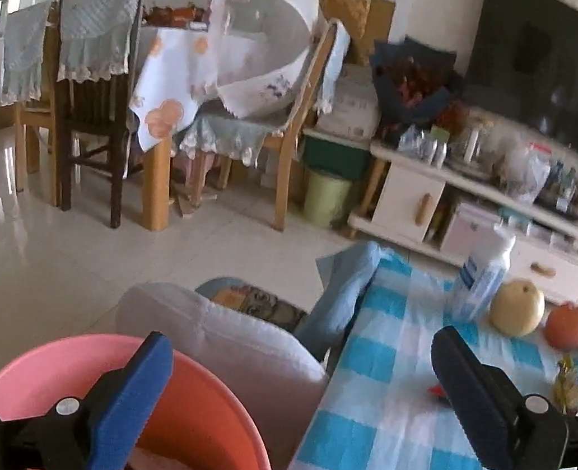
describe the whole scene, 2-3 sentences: A room with a pale floor, seen from between two dark gripper fingertips, with a reddish-orange container in the lower left and a blue patterned cloth on a surface at the right holding a white and blue bottle-like item and some round objects. Farther back there are wooden chairs next to a table with a floral cloth. Along the back right is a white cabinet or shelf unit with assorted items on top.
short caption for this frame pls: Gripper view of a cluttered dining room
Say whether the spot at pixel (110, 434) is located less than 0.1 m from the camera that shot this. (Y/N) Y.
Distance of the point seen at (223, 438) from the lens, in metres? 0.22
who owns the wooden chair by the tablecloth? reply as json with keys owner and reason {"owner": null, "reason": "can't tell who owns the chair from a photo"}
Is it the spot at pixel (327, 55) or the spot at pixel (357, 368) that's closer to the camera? spot at pixel (357, 368)
